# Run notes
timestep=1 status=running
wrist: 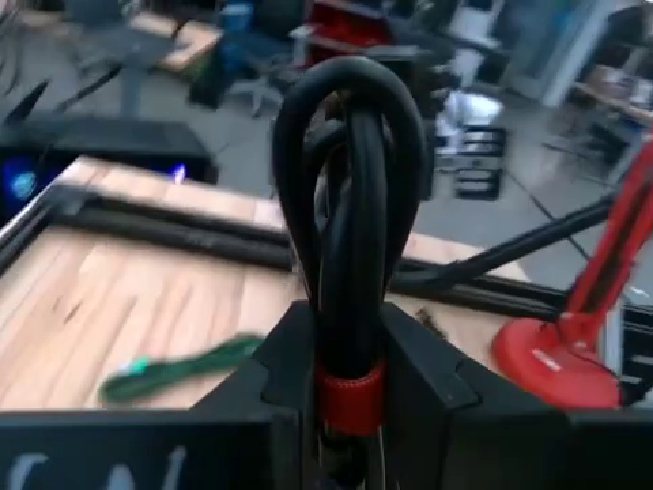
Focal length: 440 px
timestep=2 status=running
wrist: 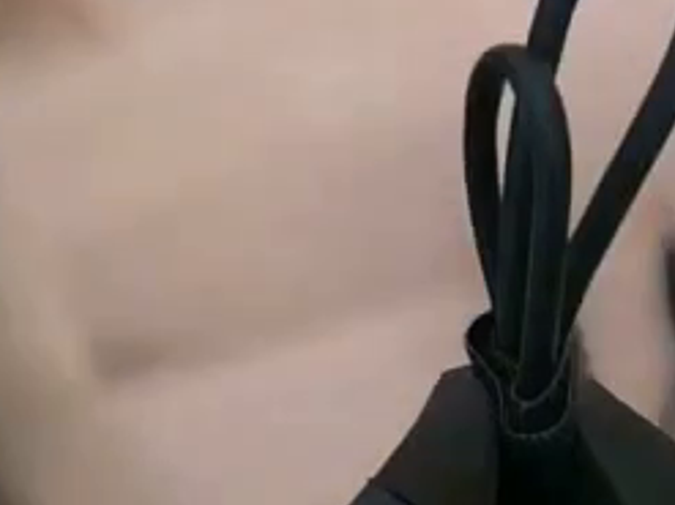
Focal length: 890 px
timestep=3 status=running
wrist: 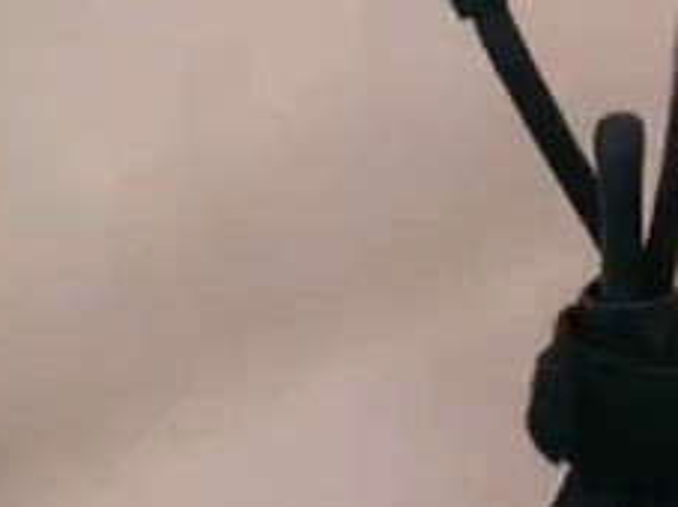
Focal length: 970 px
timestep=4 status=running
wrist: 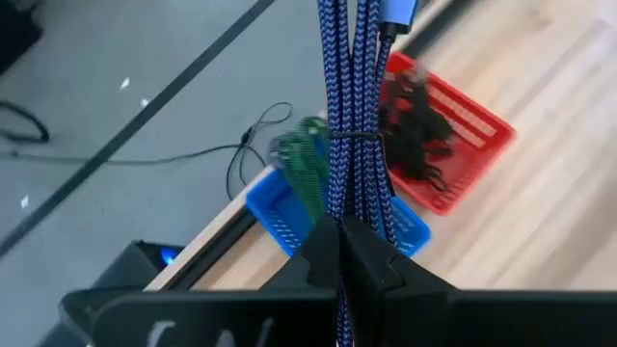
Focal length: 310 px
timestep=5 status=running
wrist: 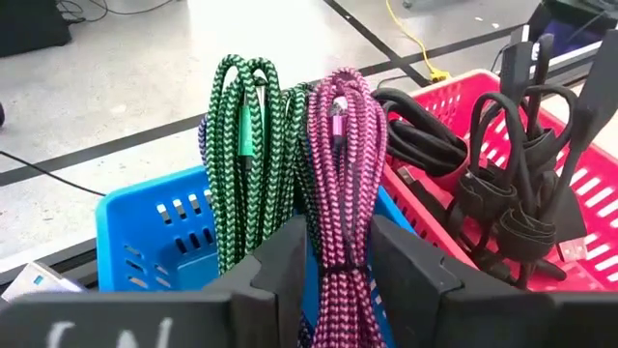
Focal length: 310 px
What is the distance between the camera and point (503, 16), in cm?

224.9 centimeters

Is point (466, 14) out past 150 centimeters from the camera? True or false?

true

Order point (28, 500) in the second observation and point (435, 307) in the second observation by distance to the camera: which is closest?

point (435, 307) in the second observation

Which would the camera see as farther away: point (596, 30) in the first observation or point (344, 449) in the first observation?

point (596, 30) in the first observation

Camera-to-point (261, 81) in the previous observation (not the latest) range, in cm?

143.2 centimeters

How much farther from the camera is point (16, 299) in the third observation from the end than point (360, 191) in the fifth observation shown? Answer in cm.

13.0 centimeters

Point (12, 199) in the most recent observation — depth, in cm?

114.7 centimeters

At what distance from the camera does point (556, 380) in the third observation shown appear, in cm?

10.0 centimeters

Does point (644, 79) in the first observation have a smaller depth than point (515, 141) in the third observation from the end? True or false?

false

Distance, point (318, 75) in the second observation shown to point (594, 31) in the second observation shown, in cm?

7.0 centimeters

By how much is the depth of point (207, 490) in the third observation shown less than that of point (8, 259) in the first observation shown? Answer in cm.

23.3 centimeters

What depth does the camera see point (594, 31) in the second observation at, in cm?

21.0 centimeters

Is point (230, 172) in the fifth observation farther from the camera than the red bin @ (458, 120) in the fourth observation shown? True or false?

false

